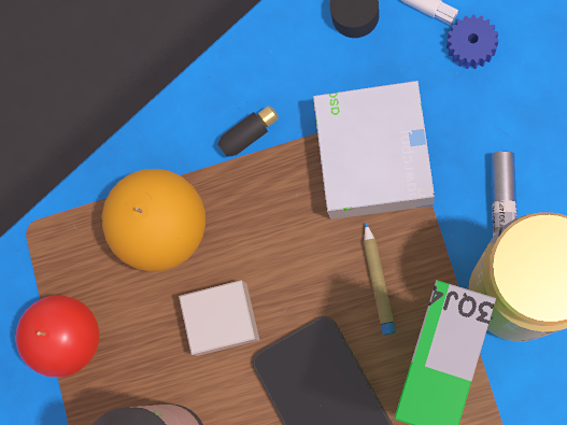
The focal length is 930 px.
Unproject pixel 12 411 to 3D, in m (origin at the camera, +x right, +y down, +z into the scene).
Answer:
(-0.217, 0.160, 0.744)

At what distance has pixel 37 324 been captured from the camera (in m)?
0.693

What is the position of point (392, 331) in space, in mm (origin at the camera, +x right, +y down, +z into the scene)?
(82, 90, 706)

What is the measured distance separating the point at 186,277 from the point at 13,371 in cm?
16.1

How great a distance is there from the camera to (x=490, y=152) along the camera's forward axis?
2.409 feet

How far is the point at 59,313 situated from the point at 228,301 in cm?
12.7

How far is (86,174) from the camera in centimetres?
77.3

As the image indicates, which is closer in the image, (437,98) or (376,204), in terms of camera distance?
(376,204)

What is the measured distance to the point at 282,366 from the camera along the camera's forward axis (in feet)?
2.339

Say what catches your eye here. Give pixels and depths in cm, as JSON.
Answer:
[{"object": "battery", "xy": [502, 188], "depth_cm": 71.0}, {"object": "box", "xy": [444, 359], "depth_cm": 52.7}, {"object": "plug", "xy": [427, 3], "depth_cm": 74.9}]

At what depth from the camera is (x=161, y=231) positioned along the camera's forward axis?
0.682m

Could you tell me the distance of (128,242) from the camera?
68.5cm

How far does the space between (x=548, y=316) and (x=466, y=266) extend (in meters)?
0.166

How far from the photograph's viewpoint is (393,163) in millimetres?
702

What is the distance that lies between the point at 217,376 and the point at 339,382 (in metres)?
0.096

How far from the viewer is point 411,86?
2.333 ft
